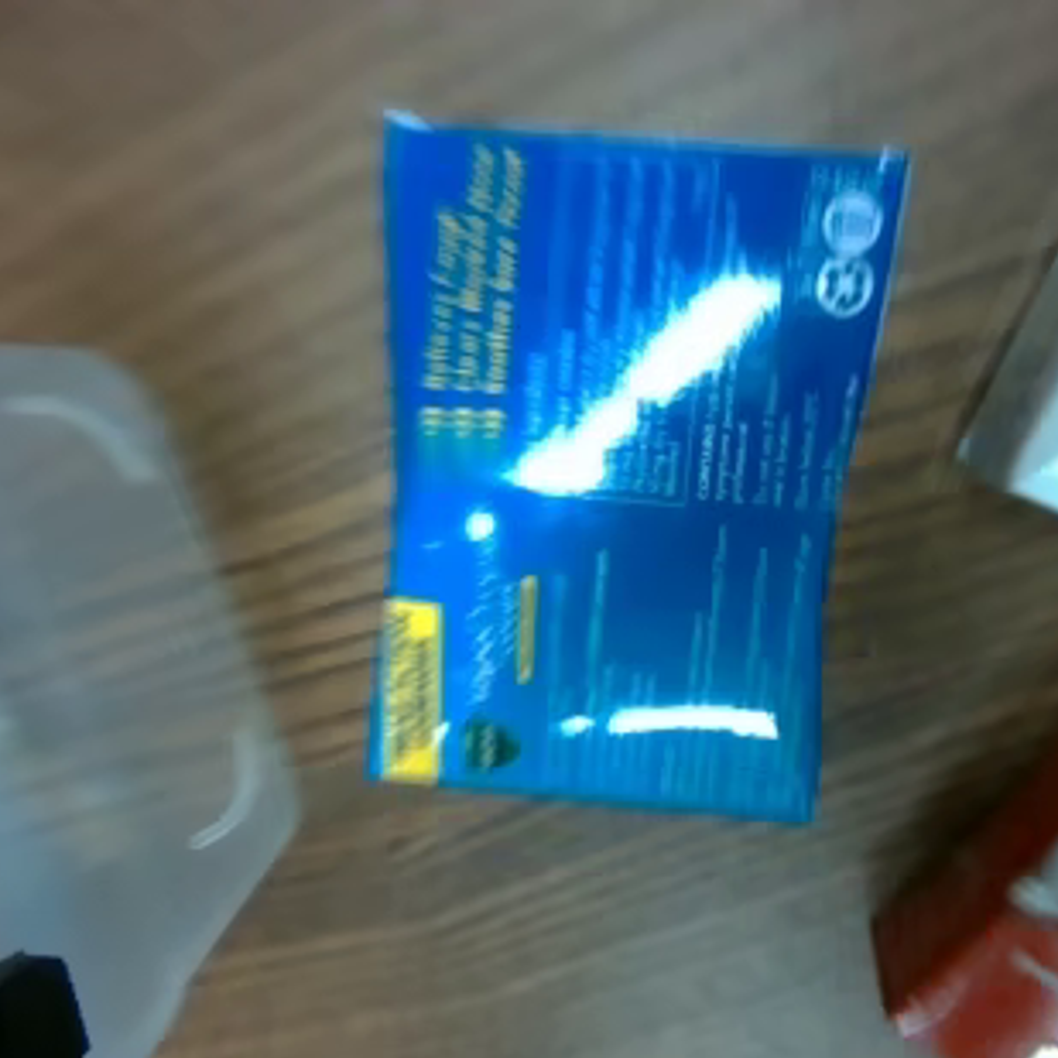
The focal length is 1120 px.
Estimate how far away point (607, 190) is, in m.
0.172
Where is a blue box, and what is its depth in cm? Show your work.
Location: (638, 279)
Opposite edges: (600, 800), (647, 141)
Apparent size = sqrt((647 - 600)**2 + (800 - 141)**2) = 661 px
Real size ~ 10.9 cm
Depth = focal length * real size / apparent size = 1120 * 10.9 / 661 = 18.5 cm
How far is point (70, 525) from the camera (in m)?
0.229
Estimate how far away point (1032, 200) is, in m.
0.192
